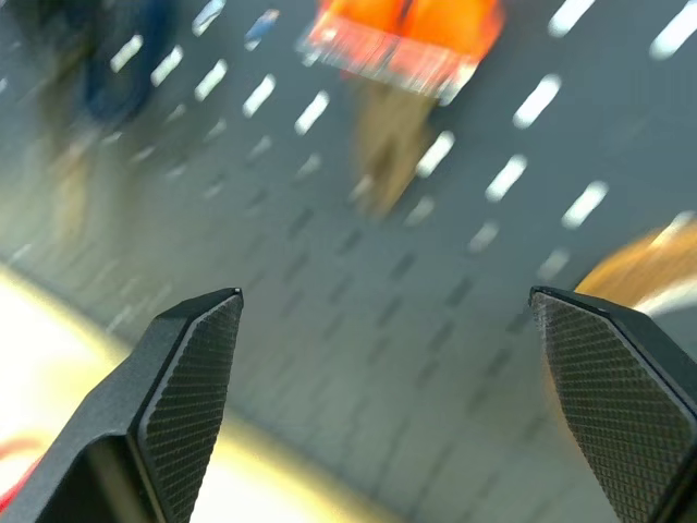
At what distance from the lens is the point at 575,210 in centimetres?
13.6

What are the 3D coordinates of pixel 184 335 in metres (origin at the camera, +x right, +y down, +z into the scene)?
(-0.027, 0.013, 0.074)

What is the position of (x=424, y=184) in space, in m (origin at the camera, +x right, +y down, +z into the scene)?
(0.029, -0.026, 0.152)

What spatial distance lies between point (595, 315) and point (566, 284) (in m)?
0.074

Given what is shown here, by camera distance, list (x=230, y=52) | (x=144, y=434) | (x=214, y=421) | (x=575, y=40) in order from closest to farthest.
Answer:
(x=144, y=434)
(x=214, y=421)
(x=575, y=40)
(x=230, y=52)

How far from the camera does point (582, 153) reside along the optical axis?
0.128 meters

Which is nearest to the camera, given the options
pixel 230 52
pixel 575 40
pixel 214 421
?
pixel 214 421

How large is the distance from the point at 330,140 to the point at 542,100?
7.3 cm

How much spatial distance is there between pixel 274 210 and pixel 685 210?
0.147m

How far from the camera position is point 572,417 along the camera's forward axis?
88 mm

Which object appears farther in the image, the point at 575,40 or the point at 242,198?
the point at 242,198

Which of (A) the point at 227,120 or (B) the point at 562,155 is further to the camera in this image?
(A) the point at 227,120

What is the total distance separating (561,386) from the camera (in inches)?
3.66

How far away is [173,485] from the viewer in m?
0.066

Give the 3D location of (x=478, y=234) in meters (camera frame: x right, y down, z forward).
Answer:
(0.048, -0.009, 0.152)

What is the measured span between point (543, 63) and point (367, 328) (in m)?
0.126

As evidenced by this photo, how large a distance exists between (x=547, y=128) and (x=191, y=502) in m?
0.132

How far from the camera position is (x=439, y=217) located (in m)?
0.155

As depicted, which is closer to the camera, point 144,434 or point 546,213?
point 144,434

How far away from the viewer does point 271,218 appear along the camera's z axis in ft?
0.639

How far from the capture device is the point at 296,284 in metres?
0.207

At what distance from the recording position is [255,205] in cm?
19.6
